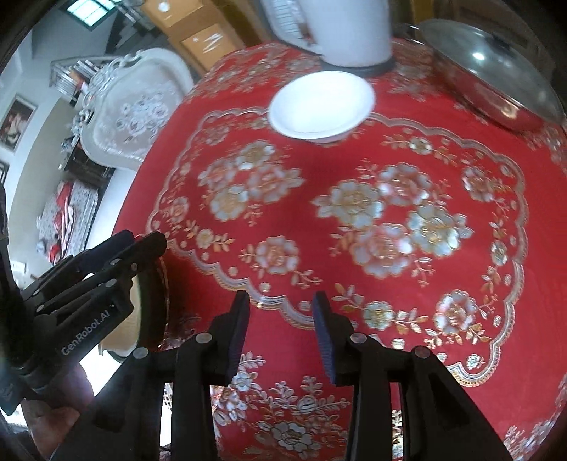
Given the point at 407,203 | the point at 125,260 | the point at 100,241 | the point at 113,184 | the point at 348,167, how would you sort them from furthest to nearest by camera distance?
the point at 113,184 > the point at 100,241 > the point at 348,167 > the point at 407,203 > the point at 125,260

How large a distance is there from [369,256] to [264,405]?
0.203m

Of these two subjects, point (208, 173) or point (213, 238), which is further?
point (208, 173)

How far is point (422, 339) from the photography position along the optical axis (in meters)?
0.160

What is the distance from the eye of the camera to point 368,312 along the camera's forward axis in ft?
0.620

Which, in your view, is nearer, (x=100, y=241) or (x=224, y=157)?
(x=224, y=157)

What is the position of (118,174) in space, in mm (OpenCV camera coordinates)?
(-2192, -895, 2258)

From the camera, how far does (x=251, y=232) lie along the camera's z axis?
10.28 inches

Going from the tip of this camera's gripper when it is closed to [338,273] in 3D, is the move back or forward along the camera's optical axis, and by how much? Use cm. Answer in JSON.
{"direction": "forward", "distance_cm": 8.1}

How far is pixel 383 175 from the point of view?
215mm

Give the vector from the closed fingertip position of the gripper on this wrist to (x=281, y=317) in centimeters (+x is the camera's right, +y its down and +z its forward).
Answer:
(-0.1, 4.4, 9.2)

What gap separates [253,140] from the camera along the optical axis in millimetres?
303

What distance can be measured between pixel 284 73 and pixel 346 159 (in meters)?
0.253

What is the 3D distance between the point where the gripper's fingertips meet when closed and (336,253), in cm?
10.5

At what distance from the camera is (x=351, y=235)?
21.5cm

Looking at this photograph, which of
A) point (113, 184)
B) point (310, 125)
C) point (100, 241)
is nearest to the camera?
point (310, 125)

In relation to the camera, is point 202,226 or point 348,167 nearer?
point 348,167

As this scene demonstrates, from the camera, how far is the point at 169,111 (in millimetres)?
638

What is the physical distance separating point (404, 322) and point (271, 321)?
137 millimetres

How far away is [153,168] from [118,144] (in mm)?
422

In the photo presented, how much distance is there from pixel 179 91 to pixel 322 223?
2.520 feet

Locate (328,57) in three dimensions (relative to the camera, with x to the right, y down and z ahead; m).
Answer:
(0.077, -0.296, 0.254)

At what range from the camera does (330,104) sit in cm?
25.0

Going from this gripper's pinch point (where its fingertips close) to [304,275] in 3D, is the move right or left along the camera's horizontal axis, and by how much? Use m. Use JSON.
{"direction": "right", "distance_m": 0.023}

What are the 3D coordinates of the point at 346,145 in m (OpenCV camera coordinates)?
(0.079, -0.116, 0.242)

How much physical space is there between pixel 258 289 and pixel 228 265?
5.2 centimetres

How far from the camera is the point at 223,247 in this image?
0.272 meters
